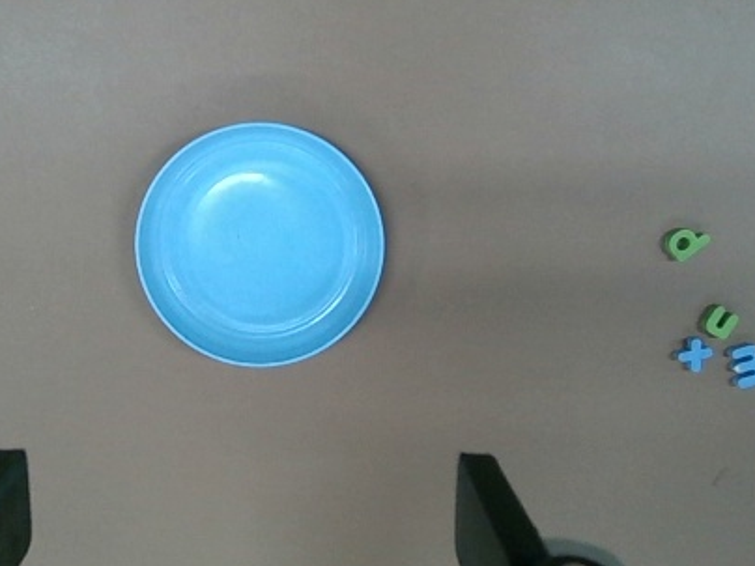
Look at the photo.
fingers to the bright blue round plate at (258, 223) forward along the tool axis:
44.0 cm
the bright blue round plate at (258, 223) vertical offset from gripper line, end-effector frame:
up by 2.2 cm
